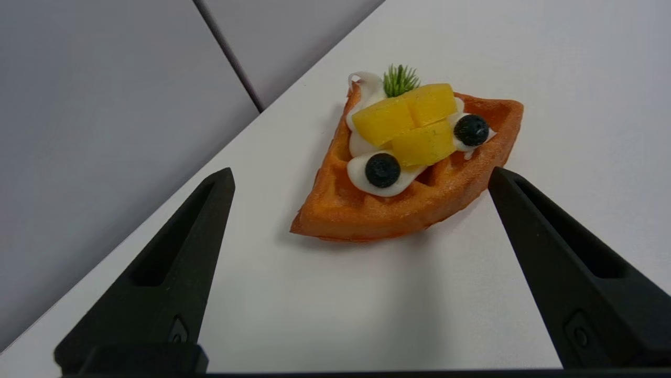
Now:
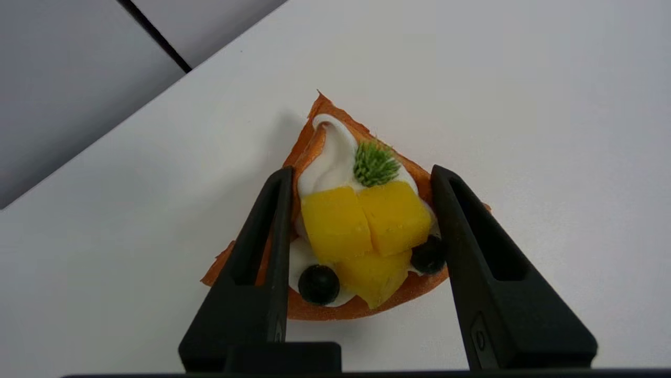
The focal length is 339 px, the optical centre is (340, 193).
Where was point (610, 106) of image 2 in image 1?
[635, 61]
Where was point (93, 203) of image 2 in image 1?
hidden
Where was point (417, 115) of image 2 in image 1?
hidden
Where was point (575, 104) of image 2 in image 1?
[600, 67]
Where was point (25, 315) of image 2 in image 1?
hidden
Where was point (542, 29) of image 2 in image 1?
[546, 22]
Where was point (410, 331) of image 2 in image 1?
[506, 295]
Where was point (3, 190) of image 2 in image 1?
[119, 230]
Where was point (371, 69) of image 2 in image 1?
hidden
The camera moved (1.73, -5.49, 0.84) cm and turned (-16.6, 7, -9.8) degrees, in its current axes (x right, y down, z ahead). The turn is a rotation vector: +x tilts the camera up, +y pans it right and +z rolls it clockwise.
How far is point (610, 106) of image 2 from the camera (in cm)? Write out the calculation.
Same point in image 1: (635, 61)
Lens distortion: small
Without the rotation = (635, 61) rotated by (16.6, -7, 9.8) degrees = (629, 7)
Shift in y = 7 - 106 = -99 px
Pixels from centre = 7 - 193 = -186 px
Depth = (focal length × move down - pixels from centre × move ahead) / shift = (339 × (-5.49) - (-186) × 0.84) / (-99) = (-1861.11 - (-156.24)) / (-99) = -1704.87 / (-99) = 17.2 cm
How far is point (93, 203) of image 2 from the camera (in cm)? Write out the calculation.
Same point in image 1: hidden, so can't triangulate
Depth by eye ≈ 16.6 cm
